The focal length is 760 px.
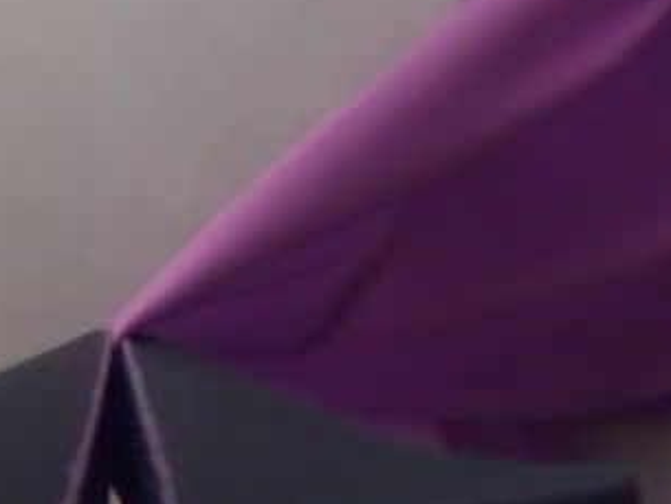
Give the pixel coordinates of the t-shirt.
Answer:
(652,139)

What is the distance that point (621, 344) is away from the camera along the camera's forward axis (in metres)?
0.24

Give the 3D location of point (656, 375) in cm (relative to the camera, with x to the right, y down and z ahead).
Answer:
(11.0, 4.3, 23.7)

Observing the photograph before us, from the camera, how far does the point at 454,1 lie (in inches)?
11.64

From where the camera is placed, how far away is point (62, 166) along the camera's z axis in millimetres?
291

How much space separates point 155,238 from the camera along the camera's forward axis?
279 millimetres

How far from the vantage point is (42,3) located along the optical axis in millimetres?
313

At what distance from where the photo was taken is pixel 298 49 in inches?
11.62

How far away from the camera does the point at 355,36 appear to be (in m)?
0.29

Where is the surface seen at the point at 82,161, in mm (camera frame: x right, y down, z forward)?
(-101, -36, 290)

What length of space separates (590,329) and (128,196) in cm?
17.6

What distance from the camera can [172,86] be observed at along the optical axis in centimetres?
29.6
